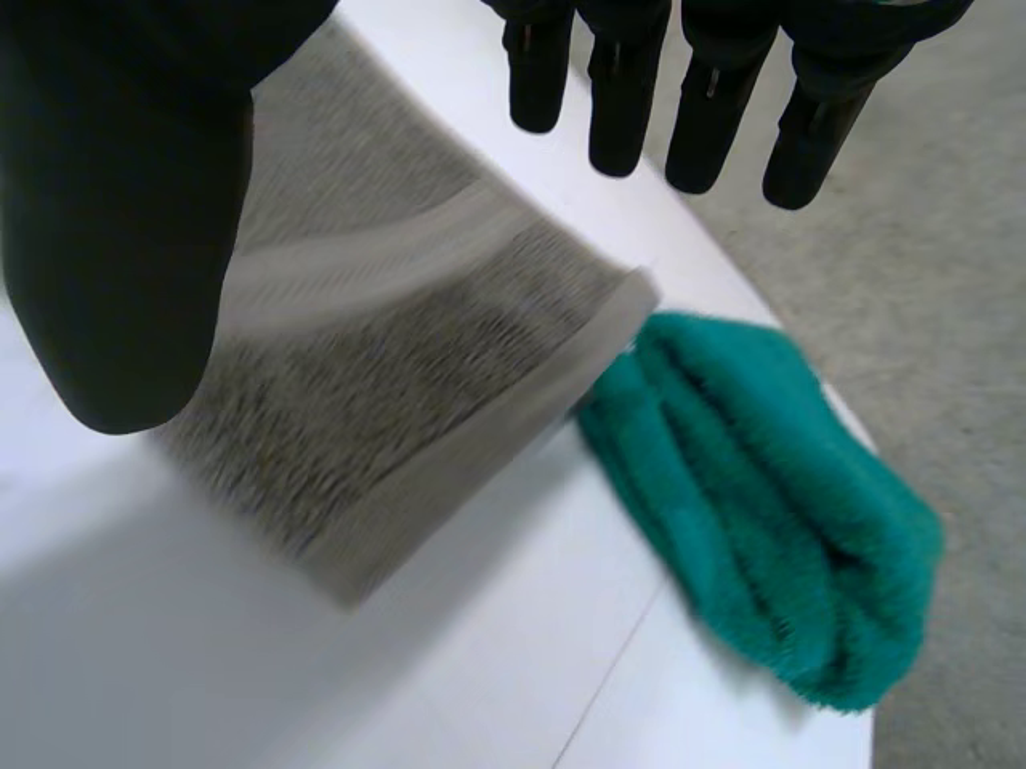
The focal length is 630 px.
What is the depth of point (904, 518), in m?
0.225
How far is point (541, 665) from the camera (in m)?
0.193
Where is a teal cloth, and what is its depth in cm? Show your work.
Pixel: (803, 551)
Endpoints: (635, 345), (904, 671)
Size in pixels = sqrt((904 - 635)^2 + (671 - 345)^2) = 423 px
True size: about 14.8 cm
Depth = focal length * true size / size in pixels = 630 * 14.8 / 423 = 22.0 cm
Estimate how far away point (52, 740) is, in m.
0.114
